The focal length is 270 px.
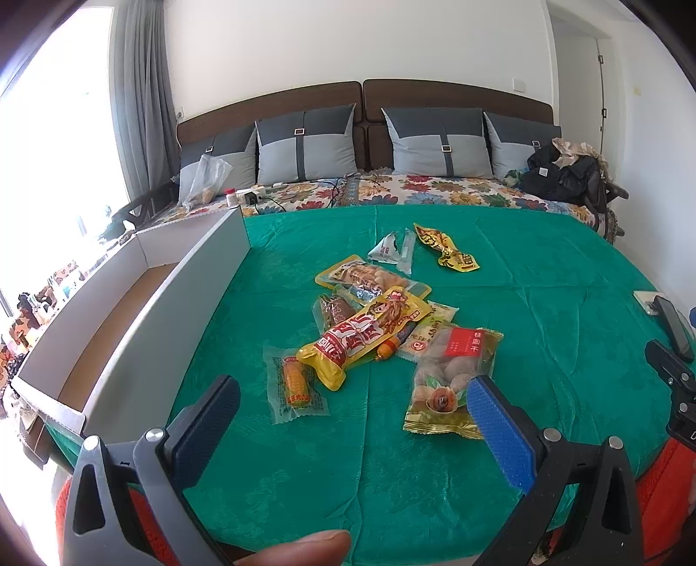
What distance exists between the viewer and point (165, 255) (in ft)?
1.73

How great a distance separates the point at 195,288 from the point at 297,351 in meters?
0.17

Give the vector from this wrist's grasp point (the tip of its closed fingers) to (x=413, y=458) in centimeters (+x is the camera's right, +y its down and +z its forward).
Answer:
(5.4, 10.3, 6.9)

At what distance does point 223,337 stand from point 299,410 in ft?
0.56

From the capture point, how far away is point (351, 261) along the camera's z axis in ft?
1.42

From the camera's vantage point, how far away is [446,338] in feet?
0.81

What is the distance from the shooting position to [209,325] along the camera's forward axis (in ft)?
1.18

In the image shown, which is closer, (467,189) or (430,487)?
(430,487)

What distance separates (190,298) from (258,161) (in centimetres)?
136.0

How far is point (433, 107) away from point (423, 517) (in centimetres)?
168.1

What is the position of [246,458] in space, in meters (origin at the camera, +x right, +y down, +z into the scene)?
(-0.099, 0.149, 0.205)

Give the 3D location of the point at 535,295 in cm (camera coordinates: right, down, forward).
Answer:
(28.8, -0.6, 34.9)

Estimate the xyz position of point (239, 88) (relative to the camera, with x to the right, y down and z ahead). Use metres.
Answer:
(-0.726, -1.362, 1.217)

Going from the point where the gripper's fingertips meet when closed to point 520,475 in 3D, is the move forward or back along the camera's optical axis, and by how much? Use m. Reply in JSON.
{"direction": "back", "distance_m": 0.076}

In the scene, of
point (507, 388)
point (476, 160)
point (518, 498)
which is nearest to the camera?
point (518, 498)

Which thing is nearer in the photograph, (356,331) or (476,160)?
(356,331)

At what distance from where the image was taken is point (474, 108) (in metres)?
1.14

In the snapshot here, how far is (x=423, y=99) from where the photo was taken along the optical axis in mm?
1172

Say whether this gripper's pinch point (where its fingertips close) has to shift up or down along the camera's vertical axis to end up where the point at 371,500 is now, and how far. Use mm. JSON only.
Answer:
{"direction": "down", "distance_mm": 128}

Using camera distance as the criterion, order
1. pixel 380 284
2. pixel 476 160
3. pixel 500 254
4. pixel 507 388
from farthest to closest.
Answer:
pixel 476 160 > pixel 500 254 > pixel 380 284 > pixel 507 388

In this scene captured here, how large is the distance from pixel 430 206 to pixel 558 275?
39.2cm

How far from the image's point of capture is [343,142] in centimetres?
125.6

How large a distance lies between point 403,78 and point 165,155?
1.69 m

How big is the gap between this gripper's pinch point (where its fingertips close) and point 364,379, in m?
0.15

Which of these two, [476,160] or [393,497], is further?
[476,160]

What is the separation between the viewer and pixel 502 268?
414 mm

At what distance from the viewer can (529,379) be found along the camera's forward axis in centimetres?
24.2
